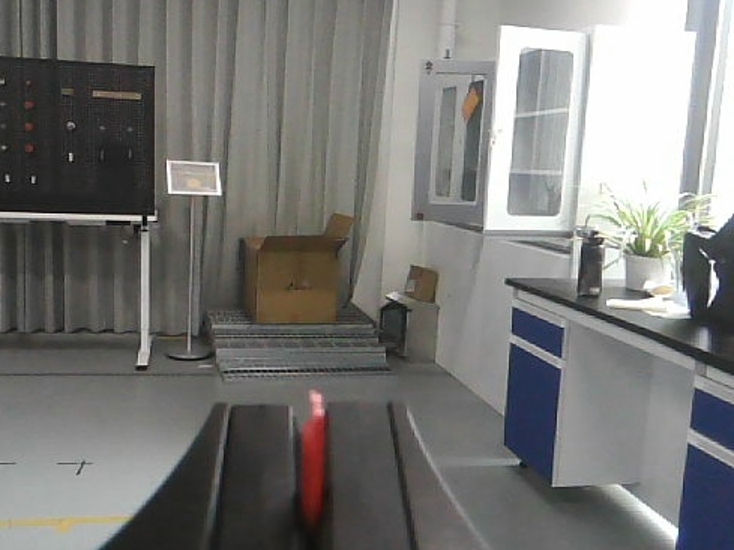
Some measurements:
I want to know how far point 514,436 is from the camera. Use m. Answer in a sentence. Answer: I'd say 2.91 m.
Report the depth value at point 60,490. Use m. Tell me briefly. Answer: 2.45 m from the camera.
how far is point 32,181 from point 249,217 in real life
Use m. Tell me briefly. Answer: Just about 1.40 m.
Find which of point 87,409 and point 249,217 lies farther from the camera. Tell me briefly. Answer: Point 249,217.
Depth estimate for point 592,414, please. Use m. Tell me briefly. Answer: Approximately 2.62 m.
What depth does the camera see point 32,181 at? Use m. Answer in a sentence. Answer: That's 3.62 m.
